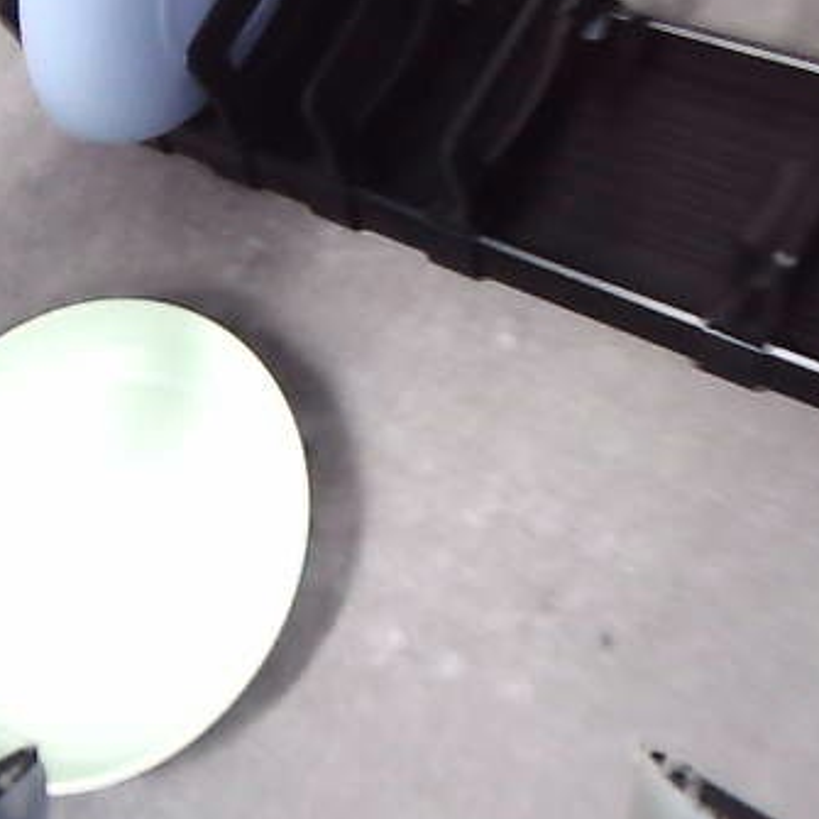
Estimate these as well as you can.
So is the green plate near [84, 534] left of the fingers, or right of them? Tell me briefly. Left, as far as I can tell.
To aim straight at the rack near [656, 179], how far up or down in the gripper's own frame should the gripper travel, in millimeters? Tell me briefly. The rack is 57 mm up.
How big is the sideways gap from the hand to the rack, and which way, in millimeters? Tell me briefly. About 110 mm right, I think.
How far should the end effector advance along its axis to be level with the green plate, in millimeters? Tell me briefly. About 318 mm along the axis.
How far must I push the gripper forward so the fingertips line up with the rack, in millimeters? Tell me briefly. Around 316 mm to go.
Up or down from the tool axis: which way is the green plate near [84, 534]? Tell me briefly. Move the gripper down.
